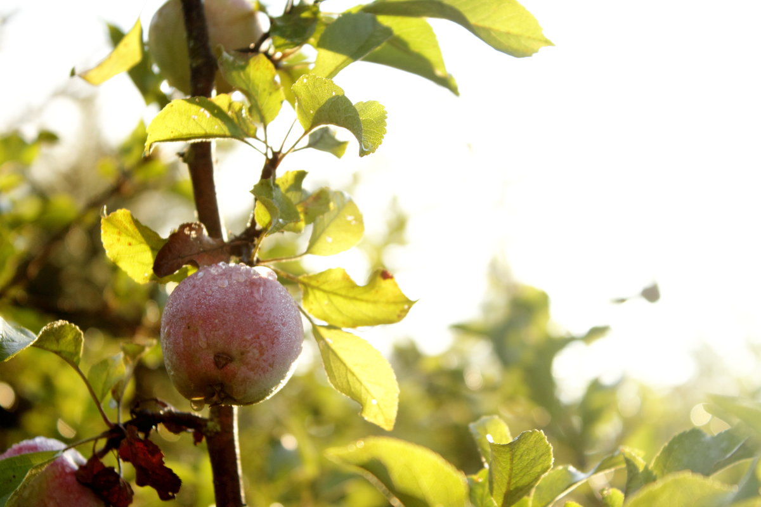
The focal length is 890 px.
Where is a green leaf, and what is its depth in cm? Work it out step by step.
Location: (353, 298)
Endpoints: (304, 293), (412, 304)
Apparent size = √((412 - 304)² + (304 - 293)²) = 109 px
True size ≈ 5.4 cm
Depth = focal length × true size / apparent size = 890 × 5.4 / 109 = 44.1 cm
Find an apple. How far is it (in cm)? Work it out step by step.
Location: (231, 335)
Endpoints: (194, 405), (267, 268)
Apparent size = √((267 - 194)² + (405 - 268)²) = 155 px
True size ≈ 6.6 cm
Depth = focal length × true size / apparent size = 890 × 6.6 / 155 = 37.9 cm
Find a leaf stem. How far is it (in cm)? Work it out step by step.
Location: (92, 393)
Endpoints: (70, 361), (111, 427)
Apparent size = √((111 - 70)² + (427 - 361)²) = 78 px
True size ≈ 3.9 cm
Depth = focal length × true size / apparent size = 890 × 3.9 / 78 = 44.5 cm
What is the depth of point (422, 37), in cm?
48.5
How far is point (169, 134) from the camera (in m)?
0.40
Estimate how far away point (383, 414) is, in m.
0.44
